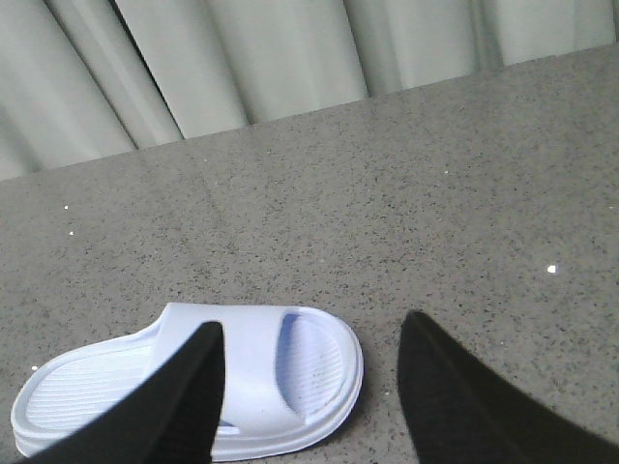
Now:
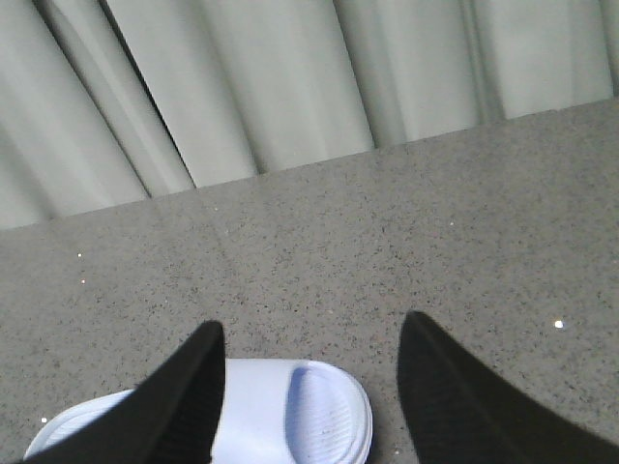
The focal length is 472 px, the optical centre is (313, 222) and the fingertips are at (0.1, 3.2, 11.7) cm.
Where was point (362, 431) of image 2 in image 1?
[352, 373]
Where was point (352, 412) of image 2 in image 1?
[343, 355]
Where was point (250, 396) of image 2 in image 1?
[241, 341]
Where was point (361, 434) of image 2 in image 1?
[351, 376]
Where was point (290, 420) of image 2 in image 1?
[281, 363]
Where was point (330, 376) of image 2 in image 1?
[321, 321]
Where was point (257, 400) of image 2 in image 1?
[248, 345]
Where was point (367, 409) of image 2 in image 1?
[357, 352]
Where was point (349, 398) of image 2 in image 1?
[340, 342]
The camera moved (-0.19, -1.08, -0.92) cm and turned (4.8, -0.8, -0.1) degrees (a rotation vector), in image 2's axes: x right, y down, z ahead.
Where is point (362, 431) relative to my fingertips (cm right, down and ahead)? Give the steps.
In image 1: (352, 373)
Lens distortion: small, but there's too little parallax to triangulate reliably
Depth ≈ 27.6 cm
Right of the camera = (x − centre x) × depth ÷ focal length = (362 − 313) × 27.6 ÷ 472 = 2.9 cm
Down from the camera = (y − centre y) × depth ÷ focal length = (431 − 222) × 27.6 ÷ 472 = 12.2 cm
From the fingertips = (right, down, depth) − fingertips = (2.9, 12.2, 27.6) − (0.1, 3.2, 11.7) = (2.8, 9.0, 15.9) cm
Is that point where the fingertips would close? no
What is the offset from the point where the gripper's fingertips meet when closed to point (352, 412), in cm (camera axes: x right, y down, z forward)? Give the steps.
In image 1: (343, 355)
Lens distortion: small, but there's too little parallax to triangulate reliably
Depth ≈ 29.0 cm
Right of the camera = (x − centre x) × depth ÷ focal length = (352 − 313) × 29.0 ÷ 472 = 2.4 cm
Down from the camera = (y − centre y) × depth ÷ focal length = (412 − 222) × 29.0 ÷ 472 = 11.7 cm
From the fingertips = (right, down, depth) − fingertips = (2.4, 11.7, 29.0) − (0.1, 3.2, 11.7) = (2.3, 8.5, 17.3) cm
Is that point where the fingertips would close? no
